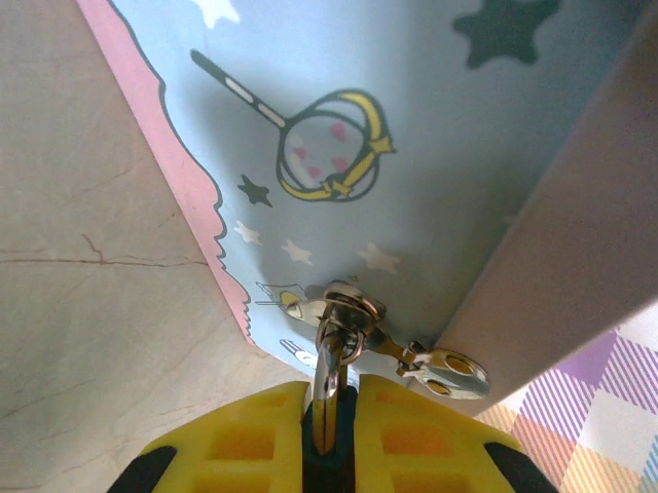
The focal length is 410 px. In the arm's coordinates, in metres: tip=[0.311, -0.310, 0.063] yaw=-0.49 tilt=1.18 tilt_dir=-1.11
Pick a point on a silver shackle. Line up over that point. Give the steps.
Silver shackle: at (329, 371)
Going straight down, the gripper lands at: (174, 321)
Gap right in the picture: about 0.001 m
Gap up in the picture: about 0.024 m (measured parallel to the ground, though from here the point appears below the landing spot)
Picture right, in the arm's axes = (cos(yaw), sin(yaw)) = (cos(-0.49), sin(-0.49)) = (0.882, -0.471)
Picture up, in the arm's axes = (-sin(yaw), cos(yaw)) = (0.471, 0.882)
Move = gap right * picture right + gap up * picture up = 0.001 * (0.882, -0.471) + 0.024 * (0.471, 0.882) = (0.012, 0.021) m
Goal = tip + move = (0.311, -0.310) + (0.012, 0.021) = (0.323, -0.289) m
Distance to move = sqrt(0.012^2 + 0.021^2) = 0.024 m
Lined up before the move (within 0.02 m)? 0.024 >= 0.02, so no
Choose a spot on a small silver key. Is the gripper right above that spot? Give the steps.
Small silver key: at (327, 395)
Going straight down, the gripper lands at: (174, 321)
Gap right in the picture: about -0.003 m
Gap up in the picture: about 0.023 m (measured parallel to the ground, though from here the point appears below the landing spot)
Picture right, in the arm's axes = (cos(yaw), sin(yaw)) = (cos(-0.49), sin(-0.49)) = (0.882, -0.471)
Picture up, in the arm's axes = (-sin(yaw), cos(yaw)) = (0.471, 0.882)
Move = gap right * picture right + gap up * picture up = -0.003 * (0.882, -0.471) + 0.023 * (0.471, 0.882) = (0.008, 0.022) m
Goal = tip + move = (0.311, -0.310) + (0.008, 0.022) = (0.319, -0.288) m
Distance to move = sqrt(0.008^2 + 0.022^2) = 0.023 m
Lined up (within 0.02 m)? 0.023 >= 0.02, so no
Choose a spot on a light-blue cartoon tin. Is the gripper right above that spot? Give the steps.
Light-blue cartoon tin: at (411, 123)
Going straight down, the gripper lands at: (174, 321)
Gap right in the picture: about 0.018 m
Gap up in the picture: about 0.068 m
Picture right, in the arm's axes = (cos(yaw), sin(yaw)) = (cos(-0.49), sin(-0.49)) = (0.882, -0.471)
Picture up, in the arm's axes = (-sin(yaw), cos(yaw)) = (0.471, 0.882)
Move = gap right * picture right + gap up * picture up = 0.018 * (0.882, -0.471) + 0.068 * (0.471, 0.882) = (0.048, 0.051) m
Goal = tip + move = (0.311, -0.310) + (0.048, 0.051) = (0.359, -0.259) m
Distance to move = sqrt(0.048^2 + 0.051^2) = 0.070 m
Lined up (within 0.02 m)? 0.070 >= 0.02, so no
